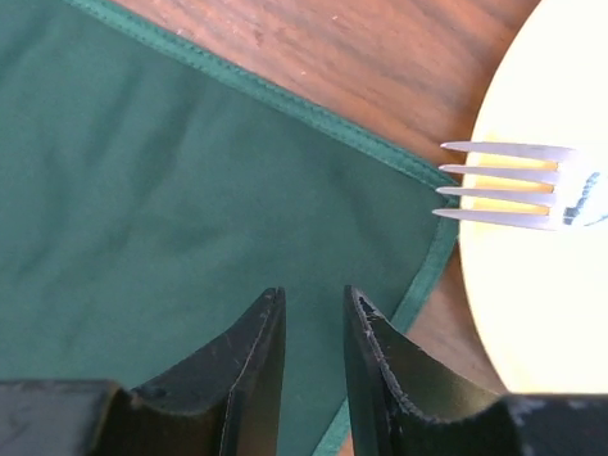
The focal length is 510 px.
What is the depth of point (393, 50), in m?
0.173
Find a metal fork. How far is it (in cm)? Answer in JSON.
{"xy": [590, 194], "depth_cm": 15.9}
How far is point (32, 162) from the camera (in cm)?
19.0
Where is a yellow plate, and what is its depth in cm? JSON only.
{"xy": [604, 307], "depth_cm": 17.4}
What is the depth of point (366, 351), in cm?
9.6
